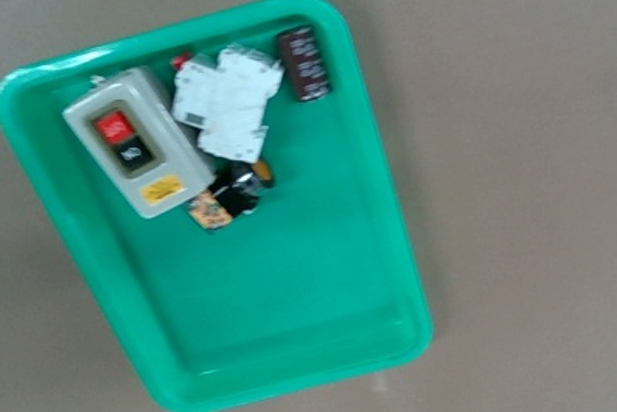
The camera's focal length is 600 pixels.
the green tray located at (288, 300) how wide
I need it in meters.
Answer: Somewhere near 0.263 meters.
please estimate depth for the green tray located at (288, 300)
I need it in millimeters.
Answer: Its depth is about 547 millimeters.
